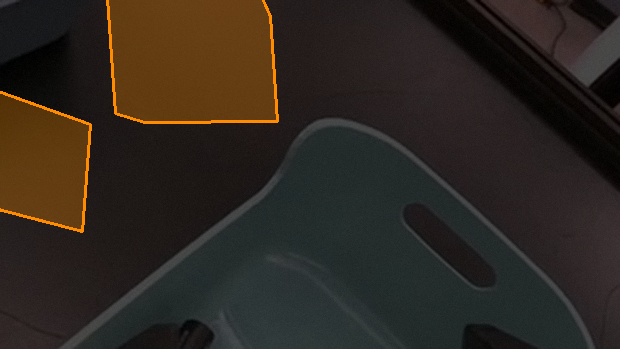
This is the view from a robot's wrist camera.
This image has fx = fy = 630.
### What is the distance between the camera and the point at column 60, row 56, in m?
0.341

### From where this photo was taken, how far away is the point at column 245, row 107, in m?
0.377

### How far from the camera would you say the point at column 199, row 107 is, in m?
0.362

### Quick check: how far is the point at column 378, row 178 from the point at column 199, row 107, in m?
0.133

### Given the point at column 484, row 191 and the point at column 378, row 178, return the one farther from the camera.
point at column 484, row 191

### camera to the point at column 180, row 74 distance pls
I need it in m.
0.370

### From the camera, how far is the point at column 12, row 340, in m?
0.250

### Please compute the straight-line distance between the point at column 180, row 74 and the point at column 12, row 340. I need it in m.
0.181

